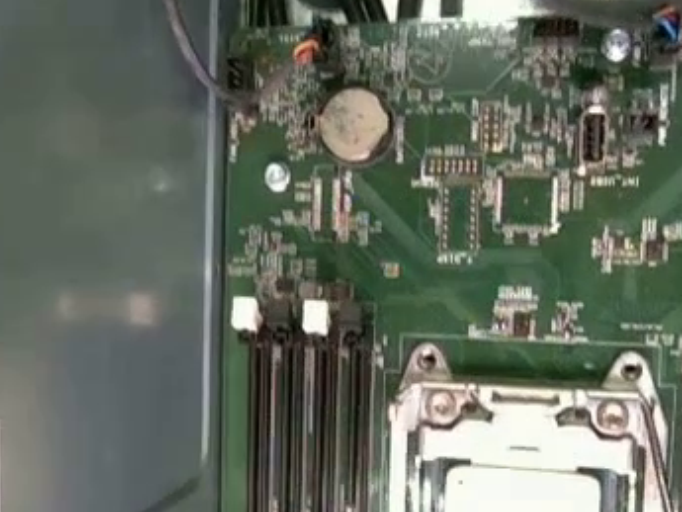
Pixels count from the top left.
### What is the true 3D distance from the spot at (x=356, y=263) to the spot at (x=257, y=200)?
About 3.6 cm.

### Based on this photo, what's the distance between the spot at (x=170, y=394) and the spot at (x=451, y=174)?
Around 9.9 cm.

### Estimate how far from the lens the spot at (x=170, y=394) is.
I'd say 21.1 cm.

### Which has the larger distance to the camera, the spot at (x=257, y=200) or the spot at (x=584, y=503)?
The spot at (x=257, y=200) sits farther back.

